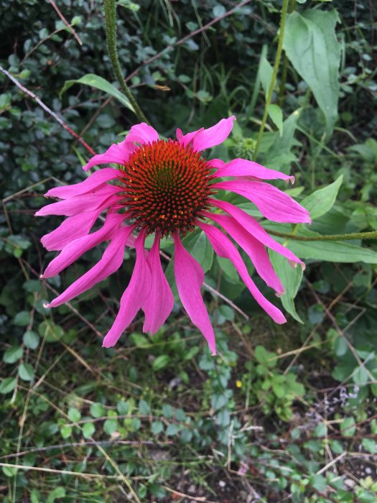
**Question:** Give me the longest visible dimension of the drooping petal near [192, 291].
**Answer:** roughly 5.4 cm

